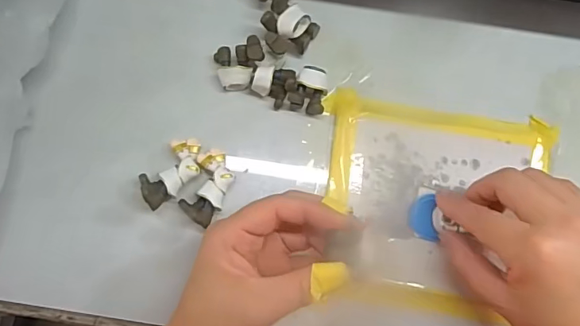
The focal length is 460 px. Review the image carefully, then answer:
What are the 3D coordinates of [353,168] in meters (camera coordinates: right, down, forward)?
(0.043, 0.004, 0.315)

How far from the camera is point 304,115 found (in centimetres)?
32.4

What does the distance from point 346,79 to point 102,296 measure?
0.220m

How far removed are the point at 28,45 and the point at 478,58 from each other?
0.304m

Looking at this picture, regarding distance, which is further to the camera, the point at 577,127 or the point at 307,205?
the point at 577,127

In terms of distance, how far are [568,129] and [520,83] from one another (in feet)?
0.155

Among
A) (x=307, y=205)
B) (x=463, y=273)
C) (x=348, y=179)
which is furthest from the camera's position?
(x=348, y=179)

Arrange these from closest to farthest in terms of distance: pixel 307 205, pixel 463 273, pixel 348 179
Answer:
pixel 307 205, pixel 463 273, pixel 348 179

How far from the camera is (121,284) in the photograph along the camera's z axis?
310mm

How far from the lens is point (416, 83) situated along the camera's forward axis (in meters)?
0.332

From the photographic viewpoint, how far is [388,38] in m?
0.337

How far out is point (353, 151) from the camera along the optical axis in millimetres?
317

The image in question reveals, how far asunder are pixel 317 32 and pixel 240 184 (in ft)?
0.389

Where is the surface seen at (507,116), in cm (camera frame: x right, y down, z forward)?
(15.4, -3.3, 32.9)

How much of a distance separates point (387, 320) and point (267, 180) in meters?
0.121

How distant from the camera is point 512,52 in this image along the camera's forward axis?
1.089 ft

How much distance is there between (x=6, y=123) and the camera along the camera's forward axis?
290 millimetres

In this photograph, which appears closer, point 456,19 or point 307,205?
point 307,205

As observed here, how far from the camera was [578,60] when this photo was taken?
13.02 inches

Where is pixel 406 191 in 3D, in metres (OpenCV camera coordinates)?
(0.079, 0.019, 0.315)

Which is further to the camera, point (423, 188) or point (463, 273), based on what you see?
point (423, 188)

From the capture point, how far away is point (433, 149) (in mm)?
321
